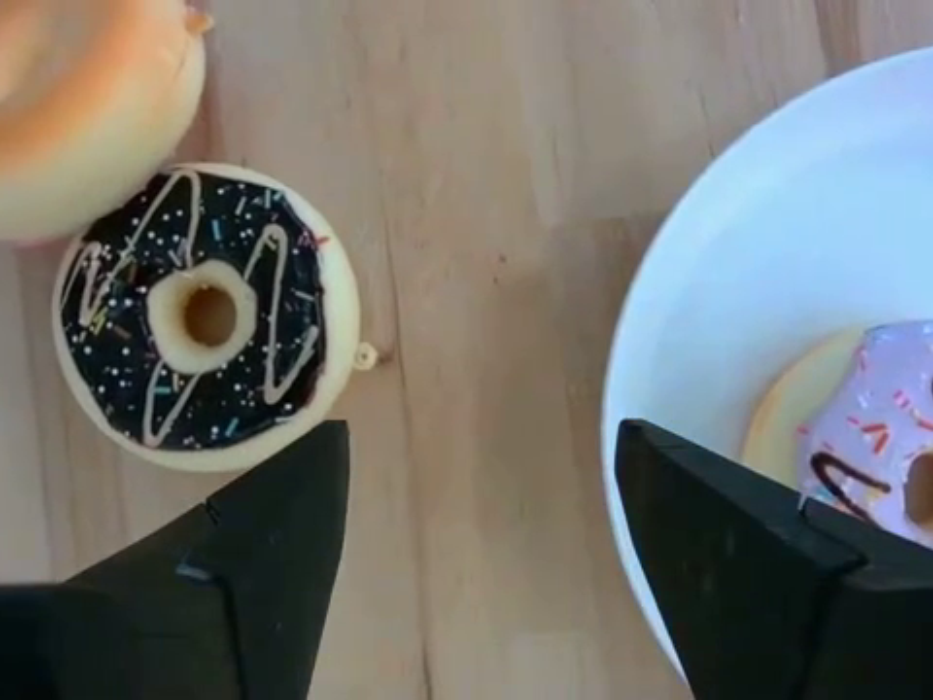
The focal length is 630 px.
Seen from the wrist camera, is moving the chocolate donut at 207,315 toward the white plate at 790,253 a move to the right or to the left? -> right
Is the pink iced donut at 926,467 more than 0.3 m distant from the gripper fingertips along a straight line? -> no
Considering only the image's vertical axis, to reach the pink iced donut at 926,467, which way does the white plate at 790,253 need to move? -> down
If the robot picked up the pink iced donut at 926,467 and carried it over to the chocolate donut at 207,315, would it move up or down in the image? -> up
